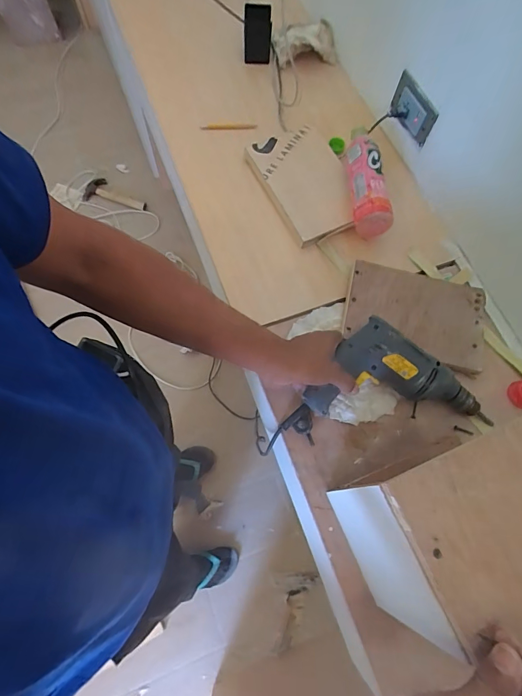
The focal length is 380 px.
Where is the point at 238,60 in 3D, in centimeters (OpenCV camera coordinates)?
(-5.3, -68.8, 91.9)

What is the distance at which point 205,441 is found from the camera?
4.973ft

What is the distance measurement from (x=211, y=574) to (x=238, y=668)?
31.6 centimetres

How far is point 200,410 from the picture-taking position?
1544 mm

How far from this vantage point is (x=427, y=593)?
1.096ft

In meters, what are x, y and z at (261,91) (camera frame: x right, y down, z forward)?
(0.001, -0.595, 0.891)

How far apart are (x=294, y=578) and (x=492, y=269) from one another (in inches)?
45.36

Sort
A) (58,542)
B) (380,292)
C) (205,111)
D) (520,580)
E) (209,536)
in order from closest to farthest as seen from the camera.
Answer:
(58,542), (520,580), (380,292), (205,111), (209,536)

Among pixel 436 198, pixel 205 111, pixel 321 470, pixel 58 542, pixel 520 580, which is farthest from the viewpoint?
pixel 205 111

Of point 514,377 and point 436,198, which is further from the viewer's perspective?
point 436,198

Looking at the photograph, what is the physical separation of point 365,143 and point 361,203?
0.12 metres

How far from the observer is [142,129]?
1.87 meters

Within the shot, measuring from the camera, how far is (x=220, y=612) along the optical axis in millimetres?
1316

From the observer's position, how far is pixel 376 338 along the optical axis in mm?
544

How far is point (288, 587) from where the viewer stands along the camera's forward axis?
4.333 feet

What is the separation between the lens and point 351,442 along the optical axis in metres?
0.58

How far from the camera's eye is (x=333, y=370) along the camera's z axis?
51.2 cm

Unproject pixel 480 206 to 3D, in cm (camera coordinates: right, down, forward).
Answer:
(46.4, -30.0, 81.3)

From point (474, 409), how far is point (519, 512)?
0.26 m

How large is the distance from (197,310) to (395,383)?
30.7 centimetres

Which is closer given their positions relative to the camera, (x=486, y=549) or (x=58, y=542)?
(x=58, y=542)

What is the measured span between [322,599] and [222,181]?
4.366ft

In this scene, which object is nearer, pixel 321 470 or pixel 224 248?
pixel 321 470
